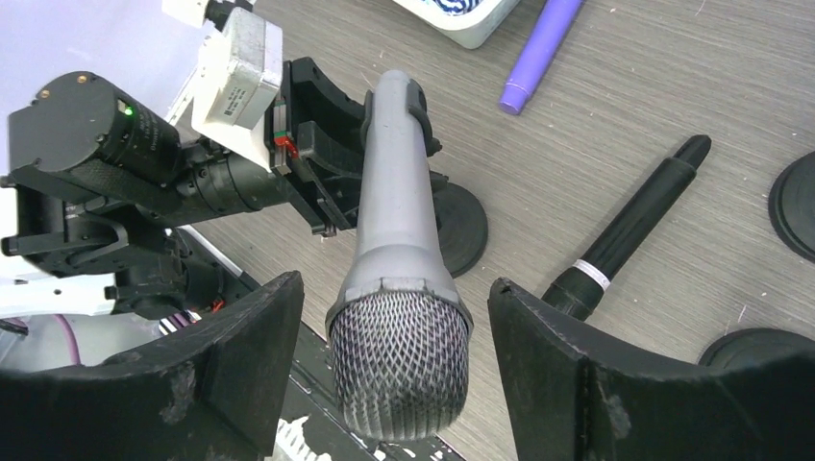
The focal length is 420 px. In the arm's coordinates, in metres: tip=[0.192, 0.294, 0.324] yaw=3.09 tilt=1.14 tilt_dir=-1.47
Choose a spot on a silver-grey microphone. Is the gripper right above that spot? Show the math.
Silver-grey microphone: at (397, 319)
Spot straight below the gripper: (394, 285)
Offset right in the image: about 0.011 m
Offset up in the image: about -0.013 m
Image right, in the arm's axes = (cos(yaw), sin(yaw)) = (cos(3.09), sin(3.09)) = (-0.999, 0.052)
Image up, in the arm's axes = (-sin(yaw), cos(yaw)) = (-0.052, -0.999)
Move = offset right * image right + offset up * image up = 0.011 * (-0.999, 0.052) + (-0.013) * (-0.052, -0.999) = (-0.010, 0.014) m
New position = tip + move = (0.192, 0.294) + (-0.010, 0.014) = (0.182, 0.308) m
Length of the move = sqrt((-0.010)^2 + 0.014^2) = 0.017 m
Lined up (within 0.02 m)? 0.017 < 0.02, so yes
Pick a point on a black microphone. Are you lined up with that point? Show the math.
Black microphone: at (576, 292)
Spot straight below the gripper: (394, 285)
Offset right in the image: about 0.083 m
Offset up in the image: about 0.022 m
Image right, in the arm's axes = (cos(yaw), sin(yaw)) = (cos(3.09), sin(3.09)) = (-0.999, 0.052)
Image up, in the arm's axes = (-sin(yaw), cos(yaw)) = (-0.052, -0.999)
Move = offset right * image right + offset up * image up = 0.083 * (-0.999, 0.052) + 0.022 * (-0.052, -0.999) = (-0.084, -0.018) m
New position = tip + move = (0.192, 0.294) + (-0.084, -0.018) = (0.108, 0.276) m
Length of the move = sqrt((-0.084)^2 + (-0.018)^2) = 0.086 m
Lined up (within 0.02 m)? 0.086 >= 0.02, so no
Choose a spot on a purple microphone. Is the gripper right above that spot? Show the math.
Purple microphone: at (555, 19)
Spot straight below the gripper: (394, 285)
Offset right in the image: about 0.091 m
Offset up in the image: about 0.311 m
Image right, in the arm's axes = (cos(yaw), sin(yaw)) = (cos(3.09), sin(3.09)) = (-0.999, 0.052)
Image up, in the arm's axes = (-sin(yaw), cos(yaw)) = (-0.052, -0.999)
Move = offset right * image right + offset up * image up = 0.091 * (-0.999, 0.052) + 0.311 * (-0.052, -0.999) = (-0.107, -0.306) m
New position = tip + move = (0.192, 0.294) + (-0.107, -0.306) = (0.085, -0.012) m
Length of the move = sqrt((-0.107)^2 + (-0.306)^2) = 0.324 m
Lined up (within 0.02 m)? 0.324 >= 0.02, so no
